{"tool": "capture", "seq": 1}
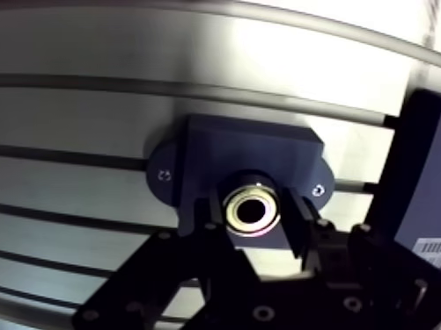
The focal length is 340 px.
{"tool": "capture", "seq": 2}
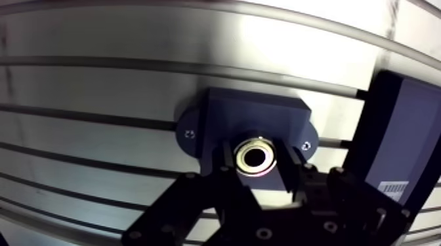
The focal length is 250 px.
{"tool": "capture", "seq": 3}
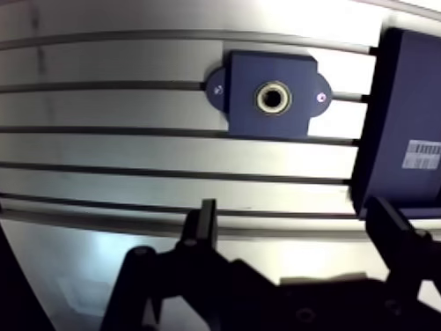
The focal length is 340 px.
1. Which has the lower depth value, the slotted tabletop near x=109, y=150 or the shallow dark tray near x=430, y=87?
shallow dark tray
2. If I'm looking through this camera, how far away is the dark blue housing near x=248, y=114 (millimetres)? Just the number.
301
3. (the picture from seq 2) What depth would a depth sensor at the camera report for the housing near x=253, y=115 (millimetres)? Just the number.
175
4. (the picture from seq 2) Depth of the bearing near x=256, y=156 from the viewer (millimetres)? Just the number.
182
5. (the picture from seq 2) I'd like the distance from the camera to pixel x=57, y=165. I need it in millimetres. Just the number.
228
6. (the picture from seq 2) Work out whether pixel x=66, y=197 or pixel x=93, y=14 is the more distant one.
pixel x=66, y=197
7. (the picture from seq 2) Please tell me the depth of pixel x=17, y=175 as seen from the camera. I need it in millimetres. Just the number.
239
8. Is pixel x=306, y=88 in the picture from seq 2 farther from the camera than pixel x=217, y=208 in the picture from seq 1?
Yes
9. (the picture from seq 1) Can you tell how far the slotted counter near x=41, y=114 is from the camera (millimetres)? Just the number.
188
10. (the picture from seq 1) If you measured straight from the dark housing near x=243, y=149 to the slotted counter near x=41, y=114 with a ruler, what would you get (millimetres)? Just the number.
126
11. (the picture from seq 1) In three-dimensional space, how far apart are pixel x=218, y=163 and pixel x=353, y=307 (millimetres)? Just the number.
113
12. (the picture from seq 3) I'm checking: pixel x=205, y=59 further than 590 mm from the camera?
No
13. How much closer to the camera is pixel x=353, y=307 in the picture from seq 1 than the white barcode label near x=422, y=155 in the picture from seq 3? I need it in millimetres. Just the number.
252
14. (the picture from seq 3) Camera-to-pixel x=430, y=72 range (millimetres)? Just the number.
284
